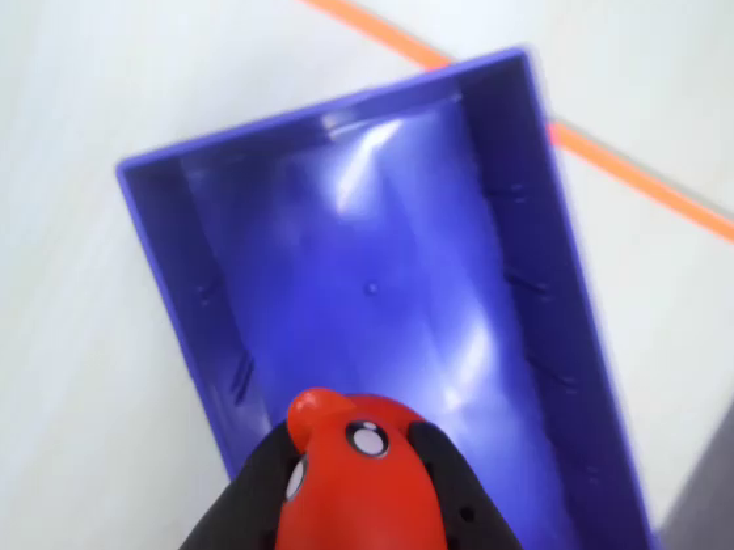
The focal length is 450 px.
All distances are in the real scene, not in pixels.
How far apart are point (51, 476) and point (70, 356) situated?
4.7cm

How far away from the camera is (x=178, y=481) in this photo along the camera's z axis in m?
0.175

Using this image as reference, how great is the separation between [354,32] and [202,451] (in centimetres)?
18.8

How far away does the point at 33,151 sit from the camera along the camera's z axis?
0.579 feet

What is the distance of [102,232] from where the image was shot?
0.591ft

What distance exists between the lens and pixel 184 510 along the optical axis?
0.174 metres

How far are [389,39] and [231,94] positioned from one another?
0.234 feet

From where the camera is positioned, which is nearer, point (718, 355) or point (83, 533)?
point (83, 533)

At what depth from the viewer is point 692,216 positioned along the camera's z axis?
227 millimetres

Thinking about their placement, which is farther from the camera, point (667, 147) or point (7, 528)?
point (667, 147)

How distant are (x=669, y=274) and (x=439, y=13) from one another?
0.156 meters

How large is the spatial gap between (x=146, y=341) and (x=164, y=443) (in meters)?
0.042

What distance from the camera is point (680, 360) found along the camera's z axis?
226mm

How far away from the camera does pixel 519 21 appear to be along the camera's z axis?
210mm

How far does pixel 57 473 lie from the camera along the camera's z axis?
0.544 feet

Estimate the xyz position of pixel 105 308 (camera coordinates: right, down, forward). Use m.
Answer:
(-0.108, 0.014, 0.177)

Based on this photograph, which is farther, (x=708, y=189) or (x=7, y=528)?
(x=708, y=189)

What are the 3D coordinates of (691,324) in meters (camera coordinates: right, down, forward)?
(0.150, 0.023, 0.227)

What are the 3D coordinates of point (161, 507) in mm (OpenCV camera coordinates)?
(-82, 94, 172)

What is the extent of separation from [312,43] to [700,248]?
19.9 cm

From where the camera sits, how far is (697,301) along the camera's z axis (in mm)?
228
